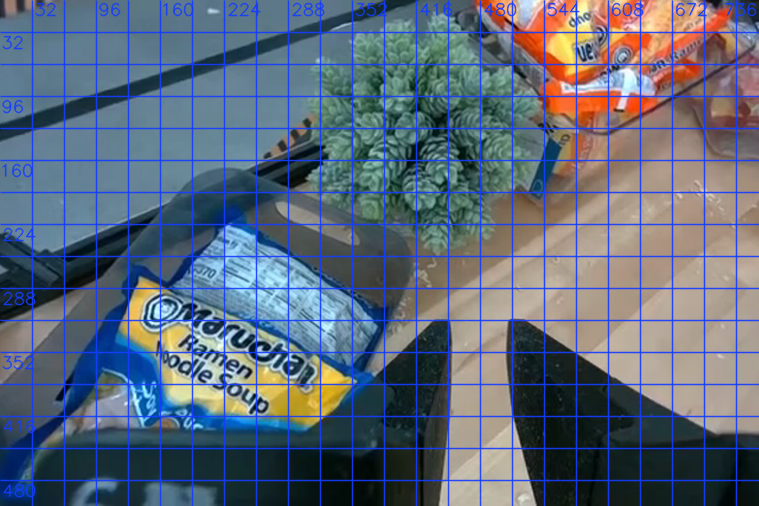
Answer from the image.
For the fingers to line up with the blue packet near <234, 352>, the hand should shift 0.111 metres to the left.
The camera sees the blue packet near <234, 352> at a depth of 0.227 metres.
